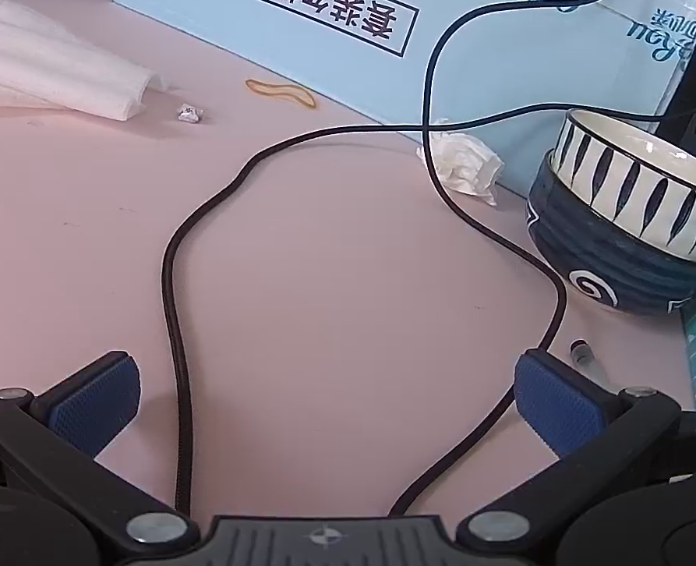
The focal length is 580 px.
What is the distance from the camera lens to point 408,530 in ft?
0.211

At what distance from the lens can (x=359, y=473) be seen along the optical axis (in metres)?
0.157

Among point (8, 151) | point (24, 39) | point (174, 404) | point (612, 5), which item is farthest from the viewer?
point (612, 5)

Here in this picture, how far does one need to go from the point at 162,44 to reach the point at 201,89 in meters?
0.088

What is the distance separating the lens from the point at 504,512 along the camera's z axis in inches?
2.63

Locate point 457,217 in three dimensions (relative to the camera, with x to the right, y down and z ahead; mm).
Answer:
(58, -34, 305)

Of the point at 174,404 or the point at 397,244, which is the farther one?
the point at 397,244

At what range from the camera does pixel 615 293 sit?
0.833 feet

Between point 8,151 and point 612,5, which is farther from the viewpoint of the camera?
point 612,5

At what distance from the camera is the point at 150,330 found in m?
0.173

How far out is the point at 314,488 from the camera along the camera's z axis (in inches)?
5.85

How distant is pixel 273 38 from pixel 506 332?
28.4 centimetres

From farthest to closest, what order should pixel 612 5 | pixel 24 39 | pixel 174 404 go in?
1. pixel 612 5
2. pixel 24 39
3. pixel 174 404

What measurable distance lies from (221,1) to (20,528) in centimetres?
42.9

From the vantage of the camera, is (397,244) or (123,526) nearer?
(123,526)

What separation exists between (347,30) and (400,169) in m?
0.117

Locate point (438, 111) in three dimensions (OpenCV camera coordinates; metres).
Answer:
(0.059, -0.109, 0.359)

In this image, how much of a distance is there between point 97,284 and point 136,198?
0.058 meters

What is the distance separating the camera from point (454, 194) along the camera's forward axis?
12.81 inches

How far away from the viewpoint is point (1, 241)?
0.177 metres

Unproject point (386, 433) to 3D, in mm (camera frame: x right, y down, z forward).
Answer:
(12, 45, 172)

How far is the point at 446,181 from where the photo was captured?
1.078ft

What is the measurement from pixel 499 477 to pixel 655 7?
27.0cm
